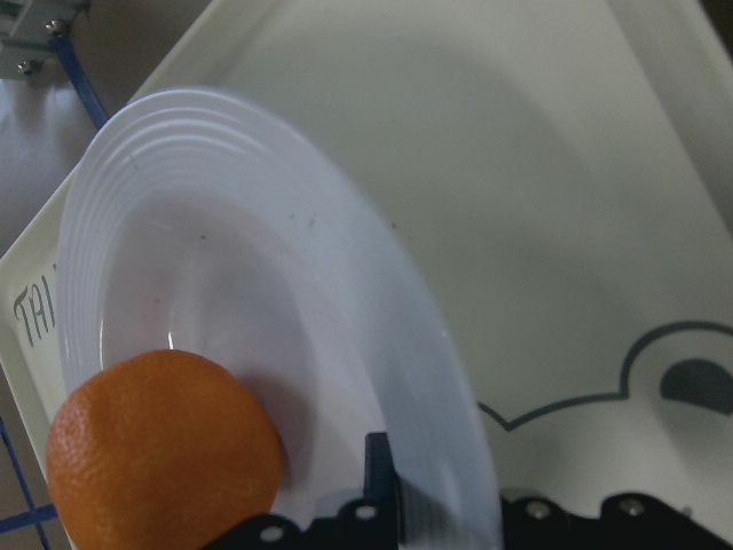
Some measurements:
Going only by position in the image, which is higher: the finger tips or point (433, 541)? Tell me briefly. The finger tips are higher in the image.
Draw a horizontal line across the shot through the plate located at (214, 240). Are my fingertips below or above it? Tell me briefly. The fingertips appear below the plate located at (214, 240) in the shot.
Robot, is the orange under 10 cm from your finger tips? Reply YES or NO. YES.
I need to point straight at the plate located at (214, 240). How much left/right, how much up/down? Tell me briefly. About 6.1 cm to the left and 6.7 cm up.
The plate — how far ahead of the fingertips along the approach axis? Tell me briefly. 1.7 cm.
